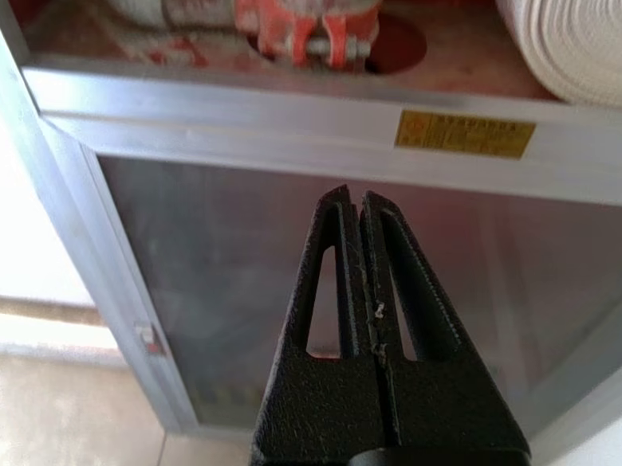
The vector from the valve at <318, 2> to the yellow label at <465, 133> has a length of 134 mm.
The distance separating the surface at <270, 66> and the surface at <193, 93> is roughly 69 mm.
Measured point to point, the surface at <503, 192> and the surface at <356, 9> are 174 mm apart.
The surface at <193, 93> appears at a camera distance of 359 mm.
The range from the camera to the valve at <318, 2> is 347 mm.
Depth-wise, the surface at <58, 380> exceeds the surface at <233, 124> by 820 mm.
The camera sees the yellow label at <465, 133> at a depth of 357 mm.
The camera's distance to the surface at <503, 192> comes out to 394 mm.
